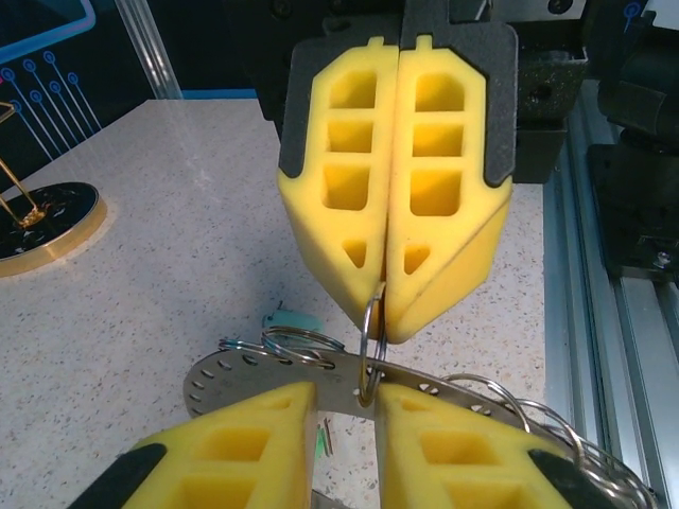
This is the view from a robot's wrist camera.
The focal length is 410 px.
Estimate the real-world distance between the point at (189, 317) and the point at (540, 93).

around 314 mm

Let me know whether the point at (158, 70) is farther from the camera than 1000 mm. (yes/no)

no

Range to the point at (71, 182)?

around 530 mm

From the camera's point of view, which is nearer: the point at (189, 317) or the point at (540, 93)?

the point at (540, 93)

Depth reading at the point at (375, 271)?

around 83 mm

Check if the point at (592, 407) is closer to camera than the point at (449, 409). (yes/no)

no

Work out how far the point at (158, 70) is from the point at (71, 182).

around 379 mm

